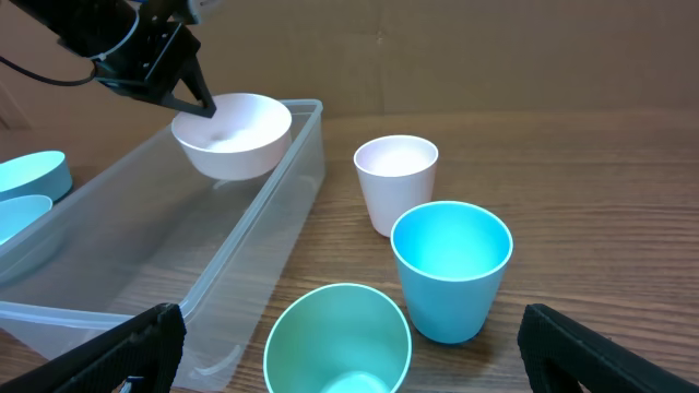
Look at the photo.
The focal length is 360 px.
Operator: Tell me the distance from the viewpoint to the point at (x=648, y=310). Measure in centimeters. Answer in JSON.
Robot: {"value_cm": 25.9}
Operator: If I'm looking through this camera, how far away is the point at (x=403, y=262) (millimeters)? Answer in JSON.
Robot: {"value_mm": 223}
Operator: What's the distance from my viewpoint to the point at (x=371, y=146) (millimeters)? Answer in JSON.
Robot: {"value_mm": 353}
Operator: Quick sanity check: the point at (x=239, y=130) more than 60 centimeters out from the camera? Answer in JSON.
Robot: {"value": false}
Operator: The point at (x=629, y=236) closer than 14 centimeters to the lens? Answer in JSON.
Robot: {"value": false}
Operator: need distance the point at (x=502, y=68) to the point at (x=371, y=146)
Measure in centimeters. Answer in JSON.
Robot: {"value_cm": 31.7}
